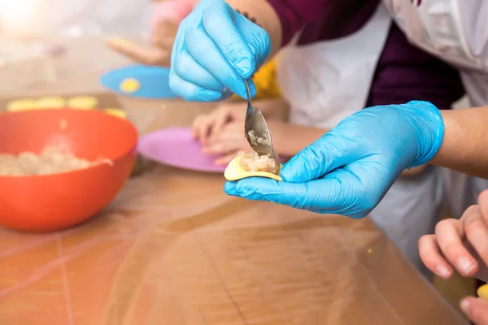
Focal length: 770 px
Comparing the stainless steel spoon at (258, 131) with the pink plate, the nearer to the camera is the stainless steel spoon.
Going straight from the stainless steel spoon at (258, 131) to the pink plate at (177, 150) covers 25.9cm.
